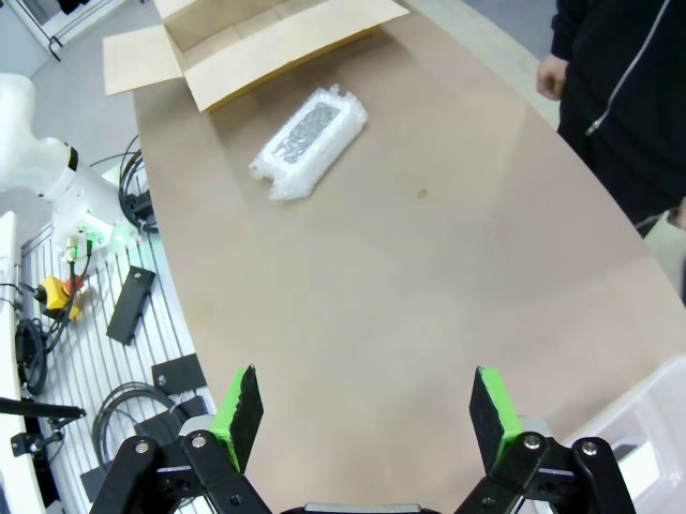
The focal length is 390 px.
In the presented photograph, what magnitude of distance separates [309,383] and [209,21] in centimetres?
71.5

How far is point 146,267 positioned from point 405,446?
0.574m

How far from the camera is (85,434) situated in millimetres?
573

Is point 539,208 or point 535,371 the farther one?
point 539,208

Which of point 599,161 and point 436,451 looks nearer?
point 436,451

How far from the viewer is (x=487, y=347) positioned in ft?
1.368

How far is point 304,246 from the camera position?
0.491 meters

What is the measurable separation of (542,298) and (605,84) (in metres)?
0.323

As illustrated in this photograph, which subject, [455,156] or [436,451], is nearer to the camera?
[436,451]

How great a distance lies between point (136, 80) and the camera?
48.8 cm

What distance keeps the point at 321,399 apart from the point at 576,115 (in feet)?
1.877

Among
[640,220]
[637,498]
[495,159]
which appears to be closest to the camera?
[637,498]

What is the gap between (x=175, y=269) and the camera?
0.508 metres

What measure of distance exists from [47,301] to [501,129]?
2.787ft

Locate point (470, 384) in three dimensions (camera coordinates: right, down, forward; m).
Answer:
(0.135, 0.133, 0.407)

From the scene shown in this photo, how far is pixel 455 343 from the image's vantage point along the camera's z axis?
0.425m

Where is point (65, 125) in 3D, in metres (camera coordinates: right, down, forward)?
(-1.792, -0.886, 1.893)

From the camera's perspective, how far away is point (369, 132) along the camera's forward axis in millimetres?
537

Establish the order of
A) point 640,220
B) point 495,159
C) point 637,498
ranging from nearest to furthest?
point 637,498 → point 495,159 → point 640,220

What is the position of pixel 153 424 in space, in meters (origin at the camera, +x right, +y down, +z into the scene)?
(-0.324, 0.264, 0.555)

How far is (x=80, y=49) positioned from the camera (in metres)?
2.258

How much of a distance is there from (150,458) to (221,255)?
17.44 inches

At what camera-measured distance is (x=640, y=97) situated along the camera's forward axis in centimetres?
37.6
